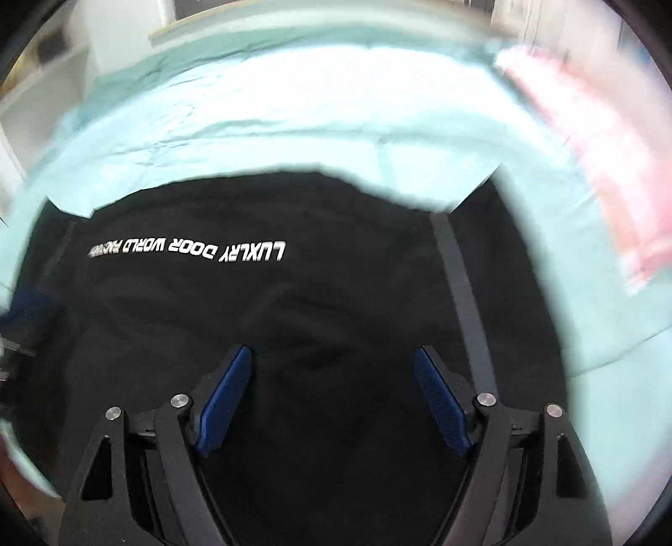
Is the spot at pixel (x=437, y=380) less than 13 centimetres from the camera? Yes.
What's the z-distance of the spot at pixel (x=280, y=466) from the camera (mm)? 96 millimetres.
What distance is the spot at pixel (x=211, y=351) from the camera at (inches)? 4.9 inches.
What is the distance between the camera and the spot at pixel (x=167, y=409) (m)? 0.064 metres.
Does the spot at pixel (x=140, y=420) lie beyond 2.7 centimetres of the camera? Yes.
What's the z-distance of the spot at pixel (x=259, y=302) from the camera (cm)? 14.1 centimetres.
